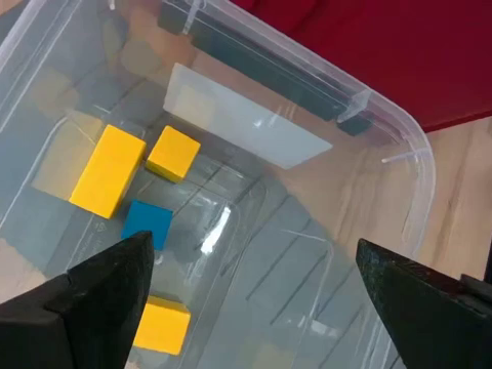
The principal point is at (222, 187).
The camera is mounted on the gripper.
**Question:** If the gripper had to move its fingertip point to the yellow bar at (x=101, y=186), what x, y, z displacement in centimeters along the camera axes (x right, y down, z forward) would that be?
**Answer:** (-9.5, -2.0, 12.4)

